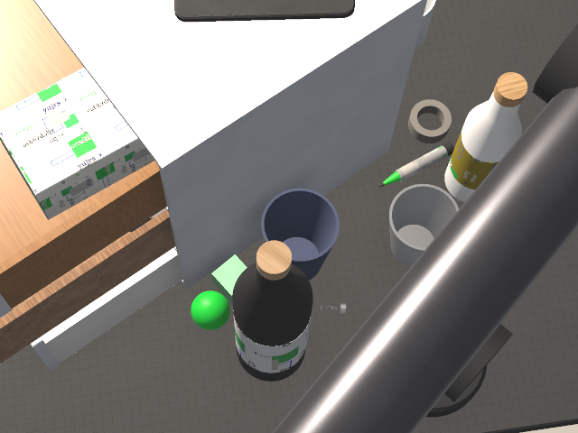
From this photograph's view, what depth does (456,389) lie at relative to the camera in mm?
1055

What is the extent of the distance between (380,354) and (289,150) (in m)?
0.42

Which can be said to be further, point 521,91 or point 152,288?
point 152,288

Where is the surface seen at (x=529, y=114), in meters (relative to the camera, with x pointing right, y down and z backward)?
(0.288, -0.123, -1.321)

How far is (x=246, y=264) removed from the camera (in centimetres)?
124.4

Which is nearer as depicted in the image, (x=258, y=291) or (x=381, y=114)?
(x=258, y=291)

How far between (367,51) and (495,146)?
0.700 ft

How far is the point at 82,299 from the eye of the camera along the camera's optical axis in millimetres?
1081

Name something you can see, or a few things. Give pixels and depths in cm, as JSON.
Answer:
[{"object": "bottle", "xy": [486, 136], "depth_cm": 113.5}]

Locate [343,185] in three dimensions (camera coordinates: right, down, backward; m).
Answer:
(0.063, -0.036, -1.282)

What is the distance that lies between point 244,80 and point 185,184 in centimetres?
10.8

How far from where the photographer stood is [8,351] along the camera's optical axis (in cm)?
106.6

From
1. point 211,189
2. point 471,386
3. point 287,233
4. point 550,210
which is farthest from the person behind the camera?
point 287,233

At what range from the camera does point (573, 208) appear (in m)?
0.72

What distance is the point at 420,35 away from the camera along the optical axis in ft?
4.32

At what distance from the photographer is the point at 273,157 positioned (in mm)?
1068

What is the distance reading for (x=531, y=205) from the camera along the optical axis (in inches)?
28.07

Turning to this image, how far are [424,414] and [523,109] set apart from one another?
698 millimetres
